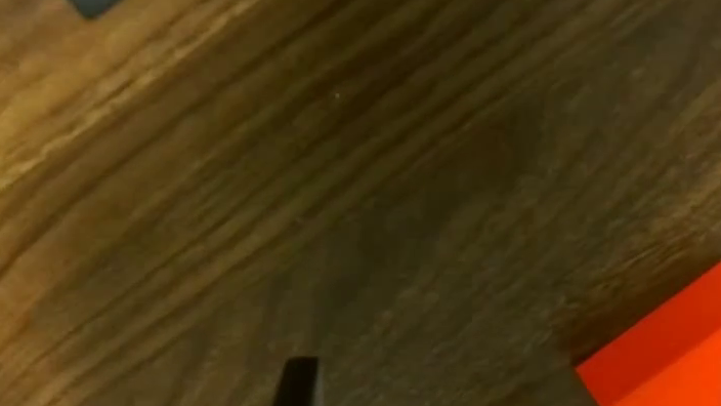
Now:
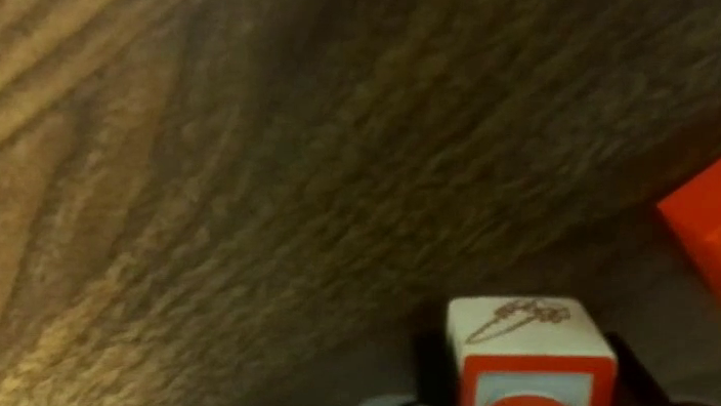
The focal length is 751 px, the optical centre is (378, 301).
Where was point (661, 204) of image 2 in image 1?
[578, 369]
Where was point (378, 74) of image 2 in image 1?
[396, 304]
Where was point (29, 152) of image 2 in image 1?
[163, 364]
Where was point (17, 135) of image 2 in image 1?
[156, 355]
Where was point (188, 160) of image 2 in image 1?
[271, 362]
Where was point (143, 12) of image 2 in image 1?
[244, 279]
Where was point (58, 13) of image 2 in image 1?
[187, 283]
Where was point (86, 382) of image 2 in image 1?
out of view
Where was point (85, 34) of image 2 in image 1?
[204, 293]
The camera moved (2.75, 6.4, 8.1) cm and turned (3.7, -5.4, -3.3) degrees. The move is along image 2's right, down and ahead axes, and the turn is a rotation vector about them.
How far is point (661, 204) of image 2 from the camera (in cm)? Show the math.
Same point in image 1: (578, 369)
Lens distortion: small
Without the rotation = (578, 369) rotated by (-3.7, 5.4, 3.3) degrees = (652, 435)
Shift in y = 435 − 204 = 231 px
Pixels from centre = 435 − 301 = 134 px
Depth = (focal length × move down − pixels from centre × move ahead) / shift = (751 × 6.4 − 134 × 8.1) / 231 = (4806.4 − 1085.4) / 231 = 3721 / 231 = 16.1 cm
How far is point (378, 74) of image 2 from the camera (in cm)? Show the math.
Same point in image 1: (396, 304)
Lens distortion: small
Without the rotation = (396, 304) rotated by (-3.7, 5.4, 3.3) degrees = (466, 356)
Shift in y = 356 − 74 = 282 px
Pixels from centre = 356 − 301 = 55 px
Depth = (focal length × move down − pixels from centre × move ahead) / shift = (751 × 6.4 − 55 × 8.1) / 282 = (4806.4 − 445.5) / 282 = 4360.9 / 282 = 15.5 cm
